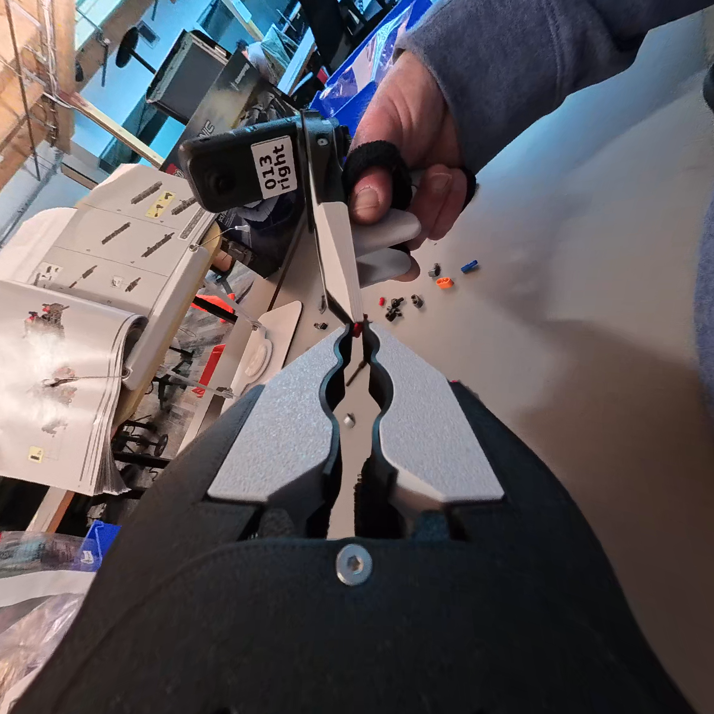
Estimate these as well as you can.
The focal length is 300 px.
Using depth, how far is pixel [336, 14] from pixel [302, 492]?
2.896 m
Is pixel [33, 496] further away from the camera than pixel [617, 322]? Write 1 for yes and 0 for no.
1
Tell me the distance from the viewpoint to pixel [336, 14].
1.918 m
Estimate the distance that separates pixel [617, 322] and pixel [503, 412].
0.090 m
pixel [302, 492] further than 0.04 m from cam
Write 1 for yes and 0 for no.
1
